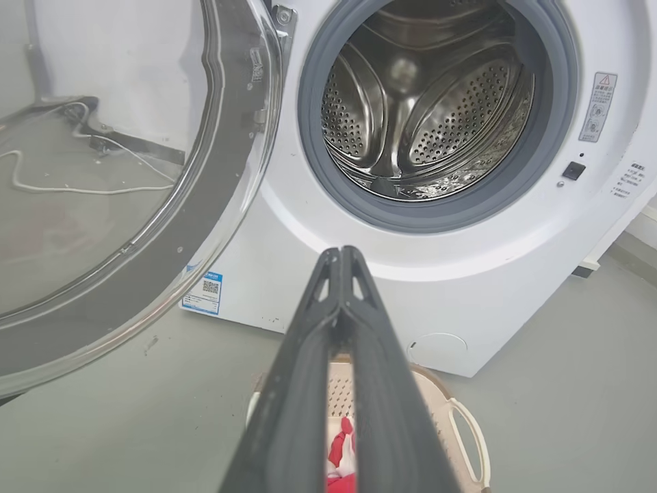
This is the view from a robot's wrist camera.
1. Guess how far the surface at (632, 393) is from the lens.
79.9 cm
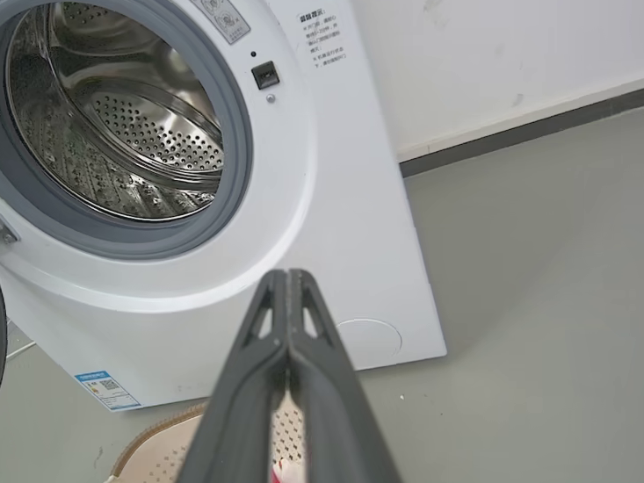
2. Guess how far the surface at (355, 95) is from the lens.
42.0 cm
